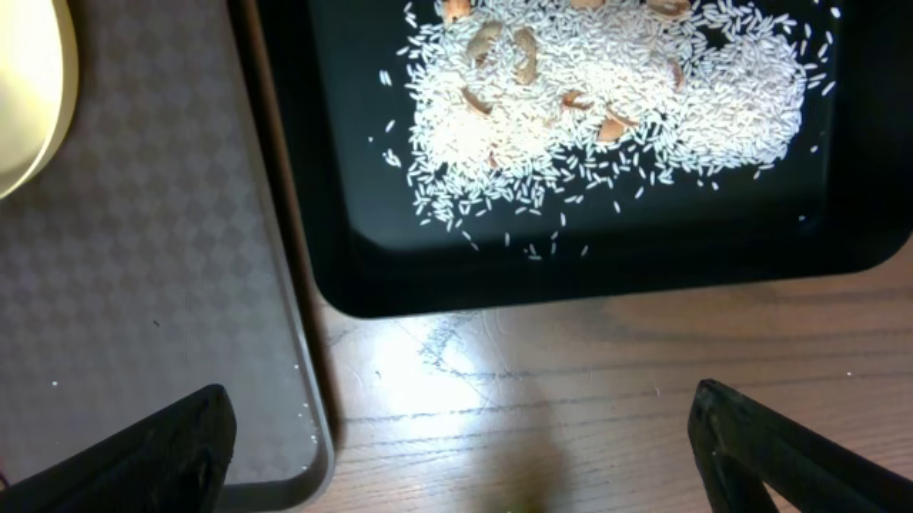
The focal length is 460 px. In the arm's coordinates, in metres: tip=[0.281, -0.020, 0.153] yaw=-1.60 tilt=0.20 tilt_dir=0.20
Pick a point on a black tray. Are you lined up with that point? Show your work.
Black tray: pixel (816, 221)
Where the gripper would land: (468, 249)
Offset right in the image: about 0.182 m
Offset up in the image: about 0.018 m
Image right, in the arm's axes = (cos(yaw), sin(yaw)) = (cos(-1.60), sin(-1.60)) = (-0.029, -1.000)
Image up, in the arm's axes = (-sin(yaw), cos(yaw)) = (1.000, -0.029)
Move = offset right * image right + offset up * image up = 0.182 * (-0.029, -1.000) + 0.018 * (1.000, -0.029) = (0.013, -0.183) m
New position = tip + move = (0.281, -0.020) + (0.013, -0.183) = (0.294, -0.203) m
Length of the move = sqrt(0.013^2 + (-0.183)^2) = 0.183 m
Lined up (within 0.02 m)? 0.183 >= 0.02, so no
